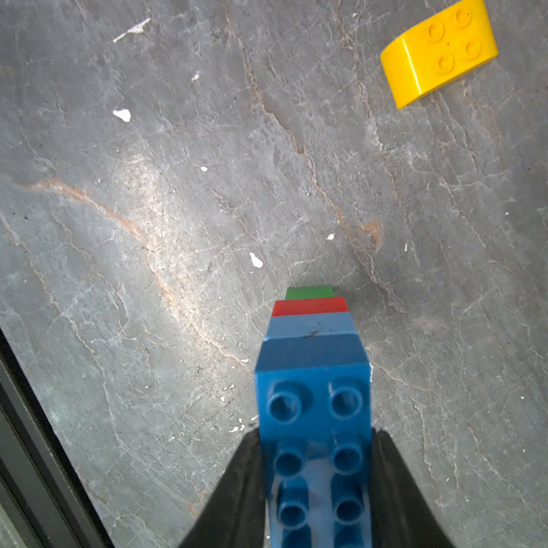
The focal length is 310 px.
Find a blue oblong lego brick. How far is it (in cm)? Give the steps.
Pixel: (311, 326)
Edges: (268, 328), (354, 322)
Apparent size = sqrt((354 - 268)^2 + (328 - 322)^2) = 86 px
Actual size ≈ 3.1 cm
Depth = focal length * actual size / apparent size = 310 * 3.1 / 86 = 11.2 cm
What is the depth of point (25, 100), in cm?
18.7
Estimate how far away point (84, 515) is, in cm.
25.0
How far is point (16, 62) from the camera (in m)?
0.182
